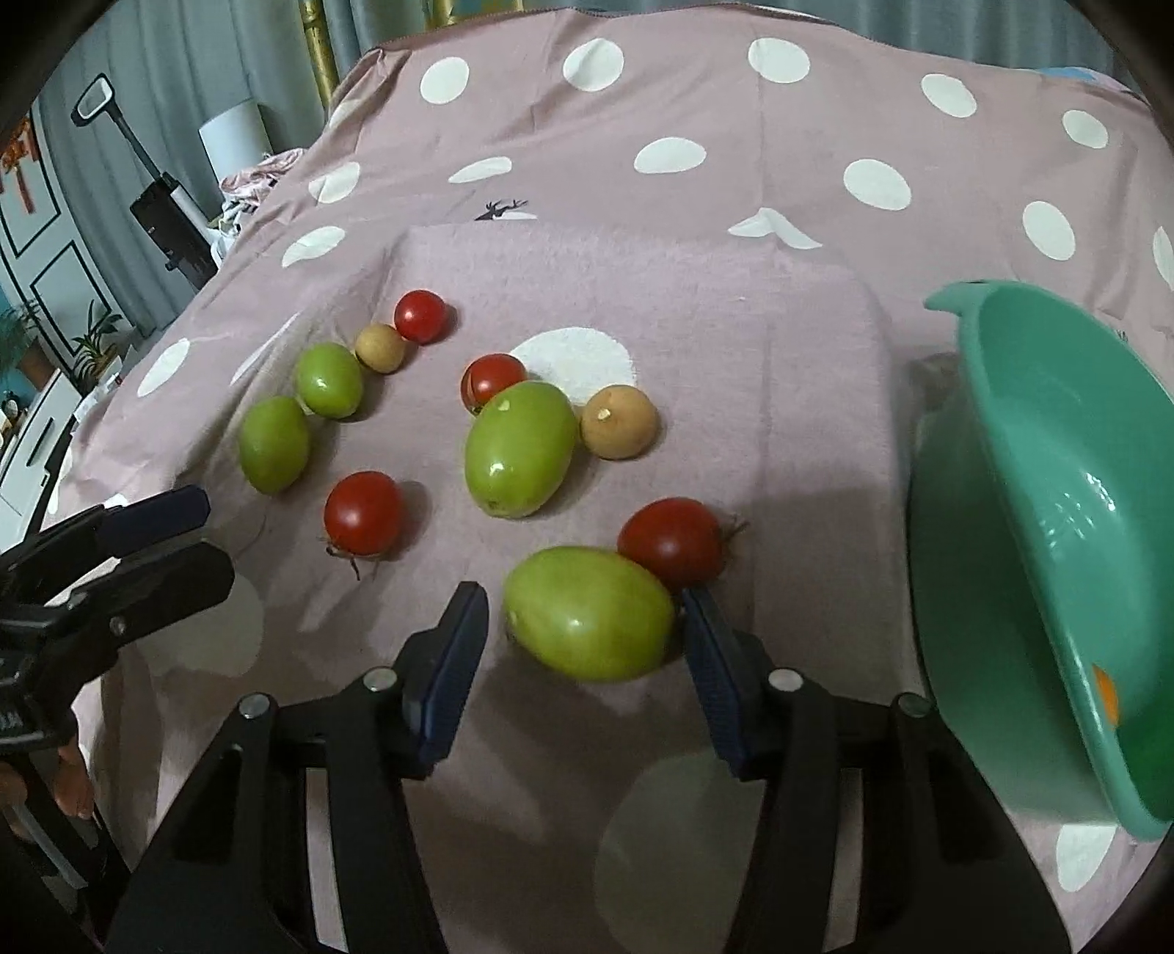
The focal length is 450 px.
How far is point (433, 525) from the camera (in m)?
0.157
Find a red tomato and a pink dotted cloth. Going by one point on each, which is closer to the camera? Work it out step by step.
Red tomato: pixel (671, 541), depth: about 12.0 cm
Pink dotted cloth: pixel (732, 294), depth: about 19.4 cm
Comparison: 12.0 < 19.4
Closer: red tomato
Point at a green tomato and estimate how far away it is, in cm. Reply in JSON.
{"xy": [588, 621], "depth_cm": 10.0}
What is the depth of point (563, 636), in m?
0.100
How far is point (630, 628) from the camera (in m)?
0.100
